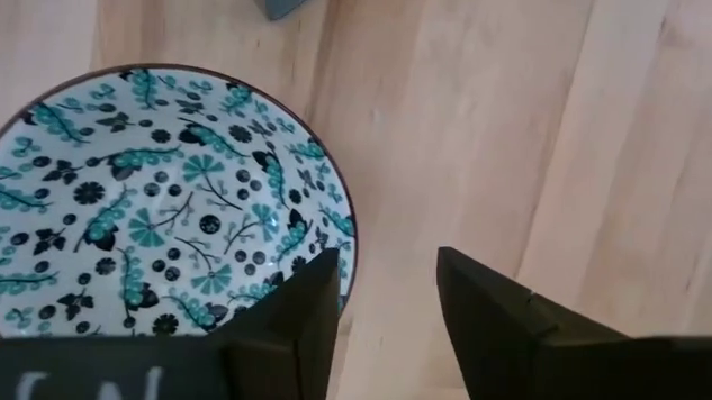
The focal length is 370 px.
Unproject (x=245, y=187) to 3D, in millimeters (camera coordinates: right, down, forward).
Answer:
(-50, -6, 164)

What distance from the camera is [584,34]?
195 mm

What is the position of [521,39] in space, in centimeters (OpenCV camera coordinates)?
(8.6, -8.3, 18.8)

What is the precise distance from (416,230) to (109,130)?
14.2 centimetres

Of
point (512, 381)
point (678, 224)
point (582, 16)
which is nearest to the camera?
point (512, 381)

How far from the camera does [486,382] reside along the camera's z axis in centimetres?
7.5

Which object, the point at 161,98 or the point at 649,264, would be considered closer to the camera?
the point at 161,98

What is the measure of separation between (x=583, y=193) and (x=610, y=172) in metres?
0.021

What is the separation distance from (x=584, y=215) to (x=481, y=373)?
172 millimetres

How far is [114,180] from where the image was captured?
0.145m

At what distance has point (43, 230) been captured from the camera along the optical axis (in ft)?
0.419

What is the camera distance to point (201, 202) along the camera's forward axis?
162 millimetres

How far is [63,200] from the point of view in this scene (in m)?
0.132

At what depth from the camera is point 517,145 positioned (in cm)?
19.7

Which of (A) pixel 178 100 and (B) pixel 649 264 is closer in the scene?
(A) pixel 178 100

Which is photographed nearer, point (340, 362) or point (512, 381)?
point (512, 381)

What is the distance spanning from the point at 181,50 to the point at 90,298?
0.355ft

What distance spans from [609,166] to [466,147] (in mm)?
91

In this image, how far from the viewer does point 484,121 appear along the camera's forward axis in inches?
7.54

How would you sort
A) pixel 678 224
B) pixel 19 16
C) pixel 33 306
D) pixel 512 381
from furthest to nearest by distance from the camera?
1. pixel 678 224
2. pixel 19 16
3. pixel 33 306
4. pixel 512 381

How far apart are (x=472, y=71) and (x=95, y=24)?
0.563ft

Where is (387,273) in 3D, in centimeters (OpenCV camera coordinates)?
(1.7, 3.9, 19.4)

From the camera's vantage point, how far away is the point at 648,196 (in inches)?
8.55
